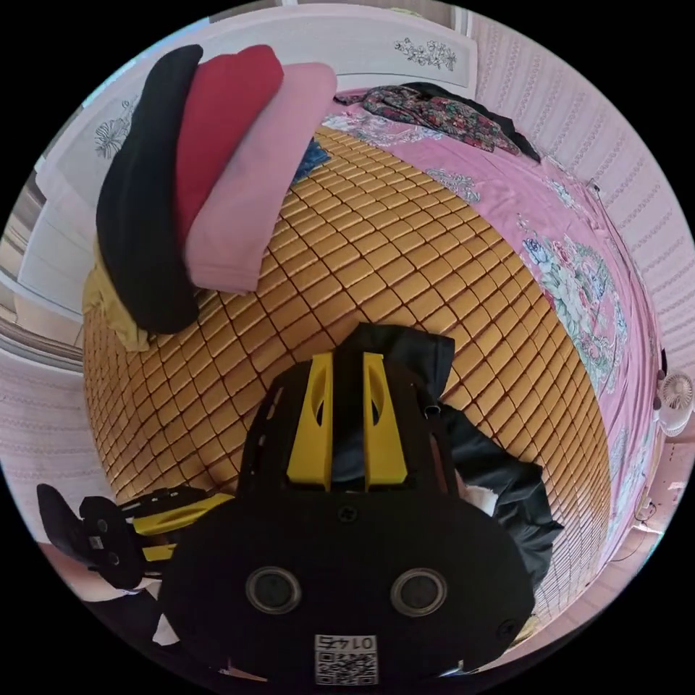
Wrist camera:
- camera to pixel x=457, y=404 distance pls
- About 15.3cm
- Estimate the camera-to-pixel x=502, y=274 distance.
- About 17.4cm
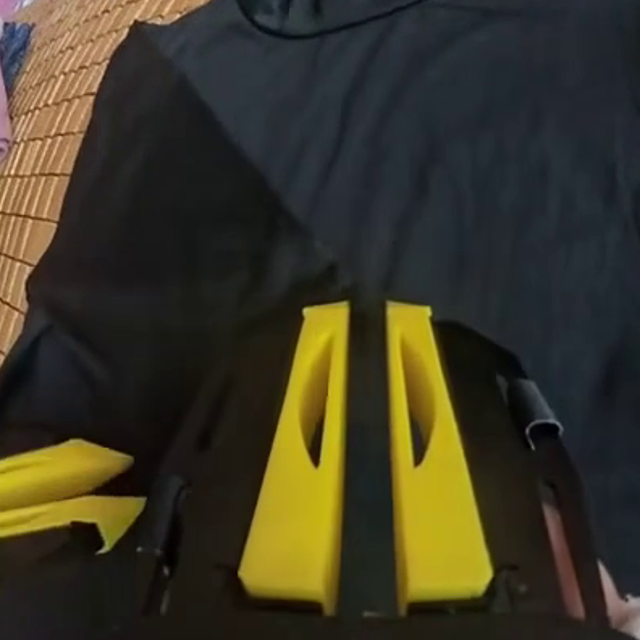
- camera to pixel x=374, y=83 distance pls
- About 19.5cm
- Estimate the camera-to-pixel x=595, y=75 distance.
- About 14.5cm
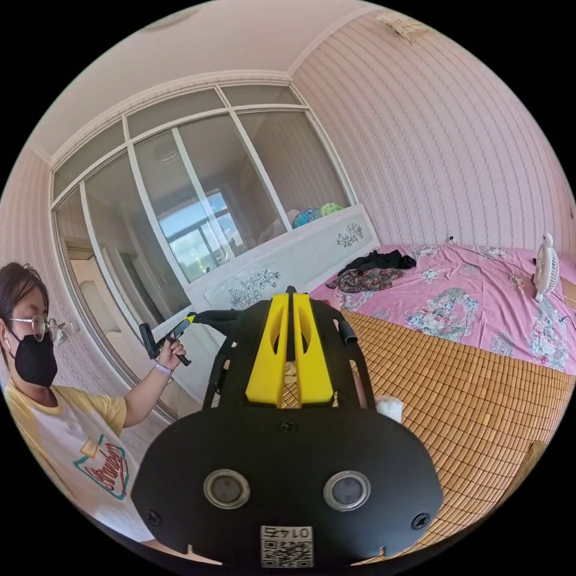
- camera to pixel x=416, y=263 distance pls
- About 100.2cm
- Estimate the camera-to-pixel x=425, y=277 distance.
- About 83.5cm
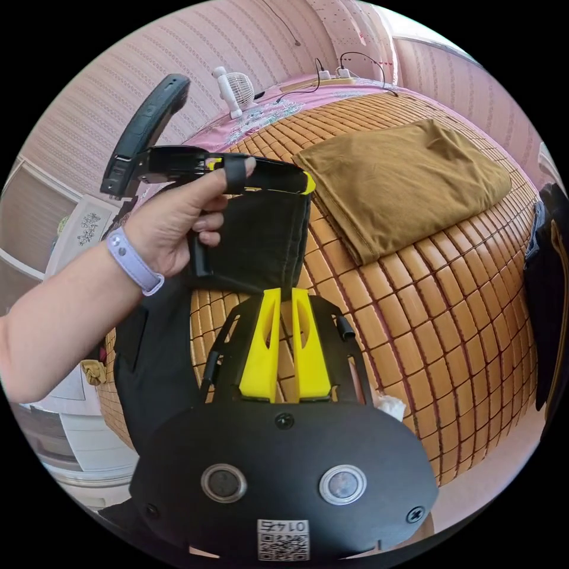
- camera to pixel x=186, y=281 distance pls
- About 22.7cm
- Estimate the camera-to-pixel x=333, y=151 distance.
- About 18.0cm
